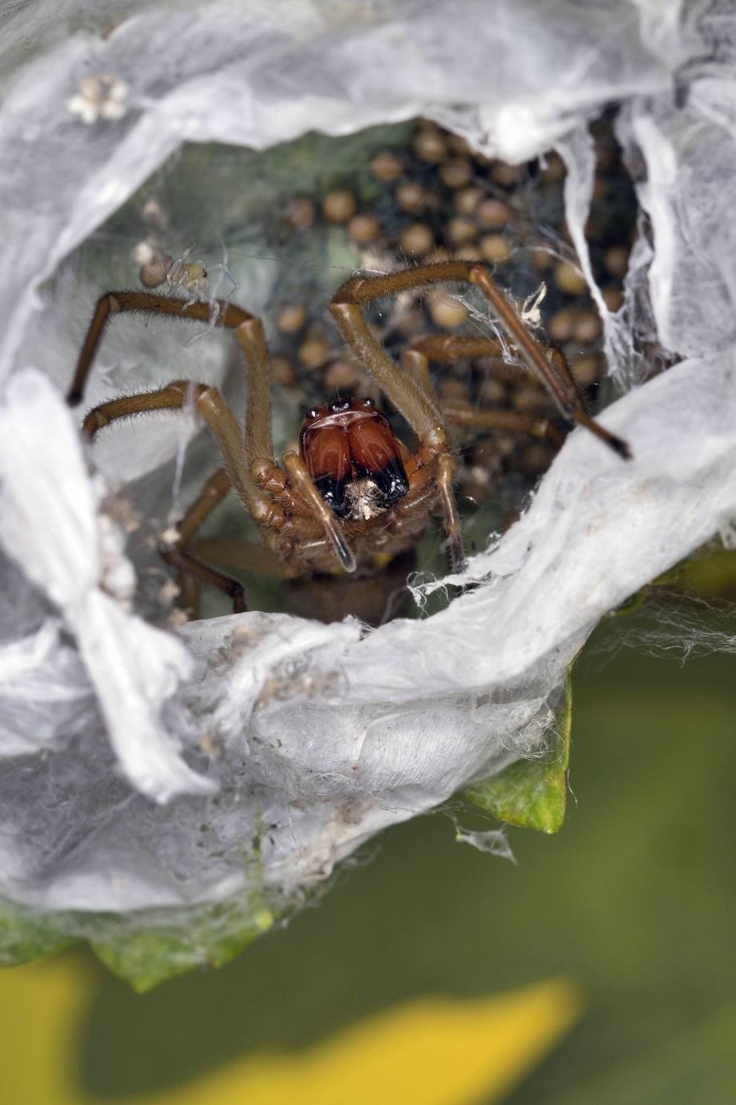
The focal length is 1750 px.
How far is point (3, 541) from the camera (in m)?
0.074
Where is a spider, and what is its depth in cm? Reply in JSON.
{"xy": [337, 437], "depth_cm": 9.0}
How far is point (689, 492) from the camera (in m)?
0.079
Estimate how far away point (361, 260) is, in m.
0.094
